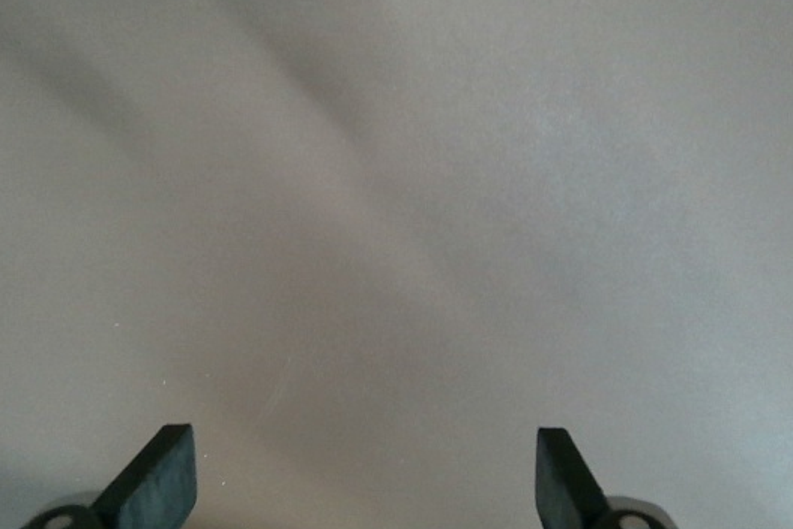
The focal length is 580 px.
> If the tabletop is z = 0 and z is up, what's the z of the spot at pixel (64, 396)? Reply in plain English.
Measured up from the tabletop, the spot at pixel (64, 396) is at 0.000 m.
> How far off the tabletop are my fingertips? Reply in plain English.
To bring its tips level with the tabletop, the hand must descend 0.128 m.
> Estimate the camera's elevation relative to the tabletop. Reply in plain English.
The lens's height over the tabletop is 0.242 m.
